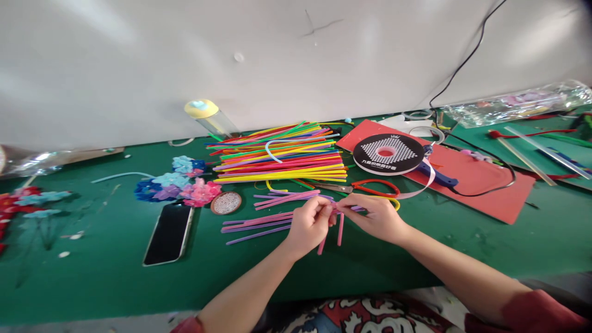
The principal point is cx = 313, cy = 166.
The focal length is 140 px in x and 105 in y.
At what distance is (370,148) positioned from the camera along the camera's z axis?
1.185ft

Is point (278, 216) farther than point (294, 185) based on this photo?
No

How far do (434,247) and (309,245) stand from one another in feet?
0.545

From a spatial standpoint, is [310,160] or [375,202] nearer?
[375,202]

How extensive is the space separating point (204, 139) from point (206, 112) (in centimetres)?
24.1

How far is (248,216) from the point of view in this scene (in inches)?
12.94

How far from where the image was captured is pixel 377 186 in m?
0.333

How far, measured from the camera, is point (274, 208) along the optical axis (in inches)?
12.90

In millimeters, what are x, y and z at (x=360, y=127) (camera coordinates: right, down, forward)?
(139, -151, 427)

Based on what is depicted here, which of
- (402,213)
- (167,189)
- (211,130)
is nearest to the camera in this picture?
(402,213)

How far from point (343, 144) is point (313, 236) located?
0.993ft

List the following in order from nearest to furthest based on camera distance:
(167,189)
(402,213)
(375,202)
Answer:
(375,202)
(402,213)
(167,189)

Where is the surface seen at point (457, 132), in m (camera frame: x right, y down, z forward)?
(0.400, -0.125, 0.400)

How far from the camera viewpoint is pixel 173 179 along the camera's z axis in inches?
13.47

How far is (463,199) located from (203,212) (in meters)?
0.579

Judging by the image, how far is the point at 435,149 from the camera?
36.5 cm

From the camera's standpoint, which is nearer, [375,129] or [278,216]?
[278,216]

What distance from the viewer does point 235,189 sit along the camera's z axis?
0.370 metres

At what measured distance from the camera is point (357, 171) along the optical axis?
1.223 feet

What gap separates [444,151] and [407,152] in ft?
0.399

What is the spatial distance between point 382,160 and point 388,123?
7.41 inches

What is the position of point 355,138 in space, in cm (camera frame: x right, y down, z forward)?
(12.1, -10.7, 40.9)

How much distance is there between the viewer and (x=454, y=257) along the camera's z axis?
7.45 inches
